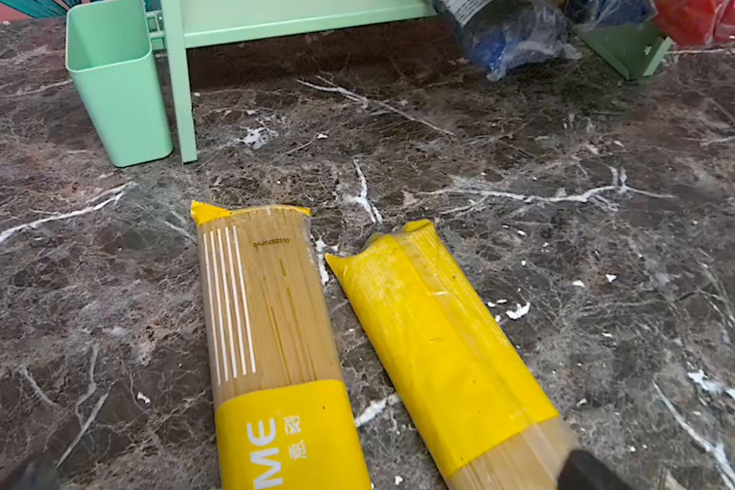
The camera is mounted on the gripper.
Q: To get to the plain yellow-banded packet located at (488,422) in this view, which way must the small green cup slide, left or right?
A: right
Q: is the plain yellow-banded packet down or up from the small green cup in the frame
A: down
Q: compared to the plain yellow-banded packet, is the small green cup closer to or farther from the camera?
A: farther
